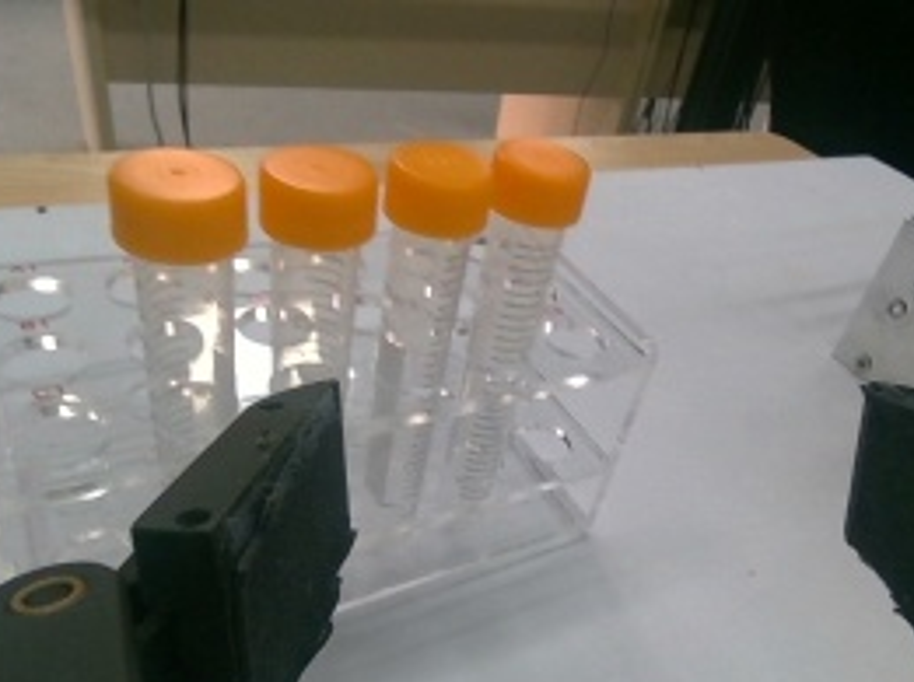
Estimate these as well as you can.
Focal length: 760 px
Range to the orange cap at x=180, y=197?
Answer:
Around 11.6 cm
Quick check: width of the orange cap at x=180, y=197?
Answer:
Around 2.0 cm
